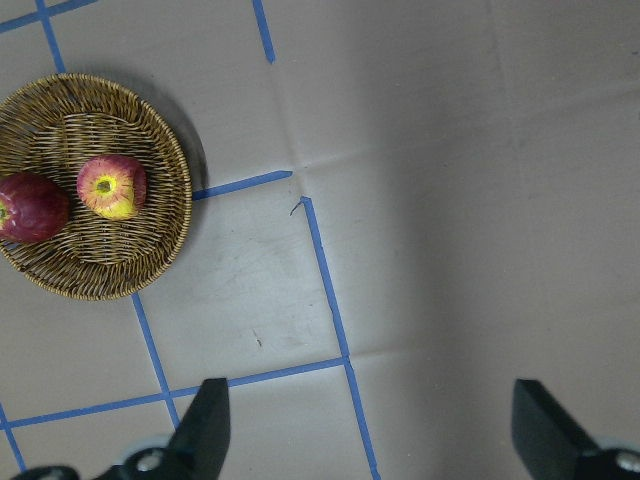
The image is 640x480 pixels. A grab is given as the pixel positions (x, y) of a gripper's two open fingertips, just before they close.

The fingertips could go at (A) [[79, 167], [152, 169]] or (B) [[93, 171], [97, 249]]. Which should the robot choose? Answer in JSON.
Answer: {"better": "A", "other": "finger_hits_object"}

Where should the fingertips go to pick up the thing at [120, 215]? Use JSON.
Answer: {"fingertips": [[114, 145], [115, 225]]}

